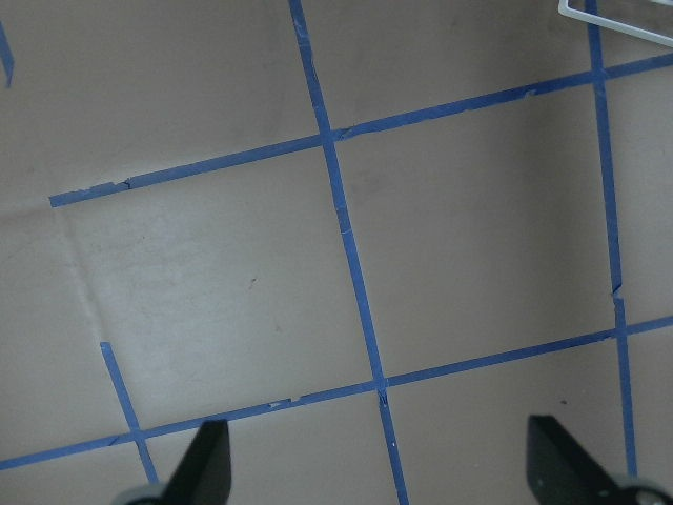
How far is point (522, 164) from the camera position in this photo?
16.95 inches

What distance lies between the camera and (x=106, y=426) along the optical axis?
478 mm

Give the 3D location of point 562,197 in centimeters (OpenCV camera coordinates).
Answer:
(19.8, -4.7, 43.8)

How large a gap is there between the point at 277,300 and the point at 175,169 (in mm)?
147

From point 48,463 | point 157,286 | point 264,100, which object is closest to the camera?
point 264,100

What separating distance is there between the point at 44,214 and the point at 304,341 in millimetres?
259

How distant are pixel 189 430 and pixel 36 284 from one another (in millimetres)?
200

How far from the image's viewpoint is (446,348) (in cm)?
46.9

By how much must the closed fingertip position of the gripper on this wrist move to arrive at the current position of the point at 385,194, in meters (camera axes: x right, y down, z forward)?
(0.027, -0.109, 0.273)

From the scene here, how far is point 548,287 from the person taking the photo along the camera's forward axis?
0.458 metres

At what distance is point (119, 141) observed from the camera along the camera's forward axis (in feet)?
1.367

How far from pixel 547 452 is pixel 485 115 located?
1.123 ft

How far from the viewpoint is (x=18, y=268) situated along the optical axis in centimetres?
43.9

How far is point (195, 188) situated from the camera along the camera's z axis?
1.402ft

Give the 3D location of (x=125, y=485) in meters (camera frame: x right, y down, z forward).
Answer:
(-0.222, 0.241, 0.494)

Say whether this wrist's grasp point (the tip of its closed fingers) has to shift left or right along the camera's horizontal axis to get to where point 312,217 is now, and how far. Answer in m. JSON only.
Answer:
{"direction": "left", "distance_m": 0.038}

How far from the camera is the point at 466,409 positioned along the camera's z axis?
48.5 centimetres

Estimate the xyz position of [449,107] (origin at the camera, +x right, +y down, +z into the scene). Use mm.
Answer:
(92, -122, 417)

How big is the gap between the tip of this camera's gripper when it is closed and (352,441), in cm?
35.6

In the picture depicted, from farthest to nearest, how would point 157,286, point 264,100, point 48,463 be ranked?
point 48,463, point 157,286, point 264,100

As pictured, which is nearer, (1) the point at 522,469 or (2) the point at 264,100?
(2) the point at 264,100

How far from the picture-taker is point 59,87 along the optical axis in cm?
40.5

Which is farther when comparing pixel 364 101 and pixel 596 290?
pixel 596 290

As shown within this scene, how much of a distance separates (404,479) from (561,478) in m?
0.420

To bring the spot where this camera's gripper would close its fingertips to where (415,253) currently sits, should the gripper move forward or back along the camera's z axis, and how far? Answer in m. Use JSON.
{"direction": "forward", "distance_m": 0.287}

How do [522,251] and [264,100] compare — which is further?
[522,251]

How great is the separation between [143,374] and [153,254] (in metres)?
0.120
